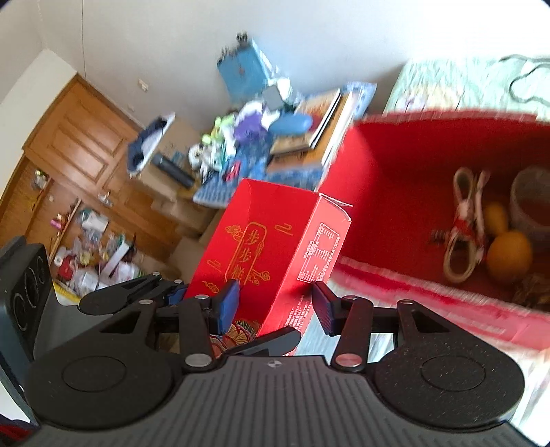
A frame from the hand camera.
| range to point (467, 184) (cm) | 24 |
| d(point (267, 155), point (467, 184)) (cm) | 54 |
| spatial distance point (407, 72) to point (179, 84) (cm) | 114 |
